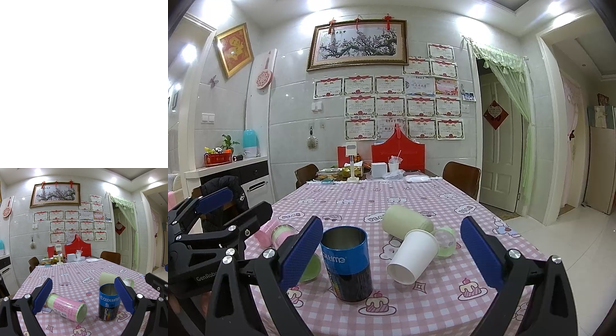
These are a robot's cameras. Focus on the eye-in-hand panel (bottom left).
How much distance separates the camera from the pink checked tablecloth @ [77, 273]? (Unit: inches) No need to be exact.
25 in
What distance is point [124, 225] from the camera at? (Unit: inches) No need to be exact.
88 in
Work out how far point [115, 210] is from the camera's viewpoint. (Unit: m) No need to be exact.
2.34 m
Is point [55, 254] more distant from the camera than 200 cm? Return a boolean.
false
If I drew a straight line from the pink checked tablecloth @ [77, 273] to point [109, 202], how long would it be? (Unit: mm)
1765 mm
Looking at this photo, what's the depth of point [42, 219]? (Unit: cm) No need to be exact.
127 cm
